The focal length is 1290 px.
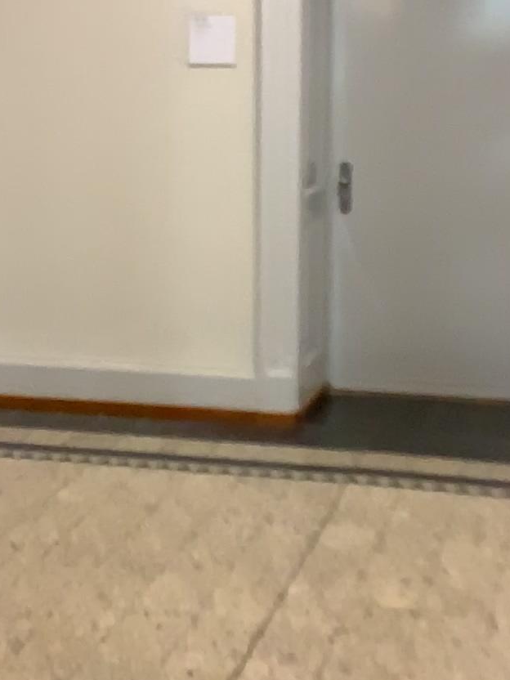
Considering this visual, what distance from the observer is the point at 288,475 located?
4.99 m

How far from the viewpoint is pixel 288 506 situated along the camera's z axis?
15.1 feet

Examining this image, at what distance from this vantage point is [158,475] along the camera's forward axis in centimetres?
497

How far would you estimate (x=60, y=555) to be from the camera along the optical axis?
4.12 m

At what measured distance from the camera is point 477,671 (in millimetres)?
3371

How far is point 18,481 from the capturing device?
191 inches

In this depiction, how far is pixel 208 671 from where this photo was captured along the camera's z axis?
3.36 m

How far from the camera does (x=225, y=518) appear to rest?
4.47 metres
